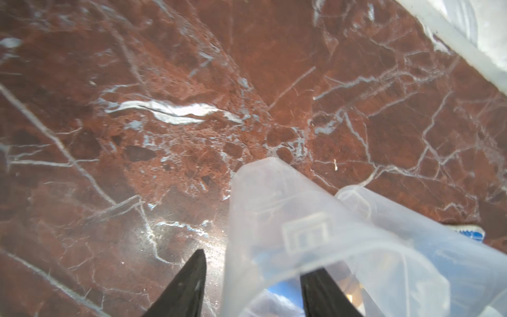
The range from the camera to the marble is 0.164m.
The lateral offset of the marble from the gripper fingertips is 0.092m left.
